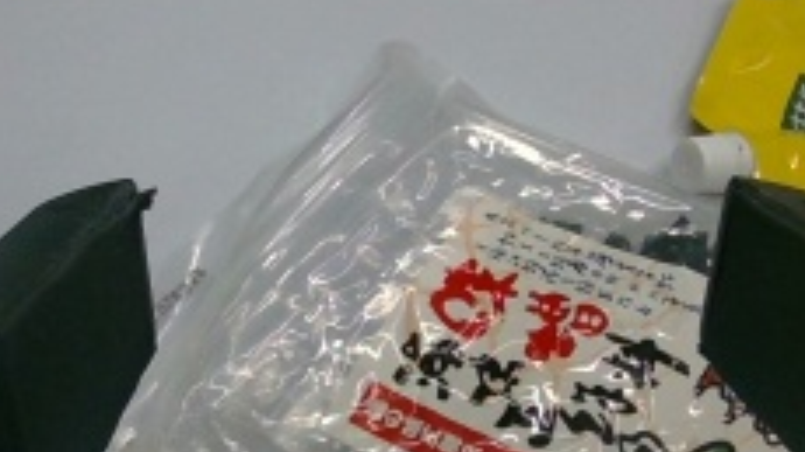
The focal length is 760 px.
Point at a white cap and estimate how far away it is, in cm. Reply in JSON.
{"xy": [712, 159], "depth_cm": 26.1}
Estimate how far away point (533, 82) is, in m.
0.317
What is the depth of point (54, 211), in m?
0.094
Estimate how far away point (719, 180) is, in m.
0.266
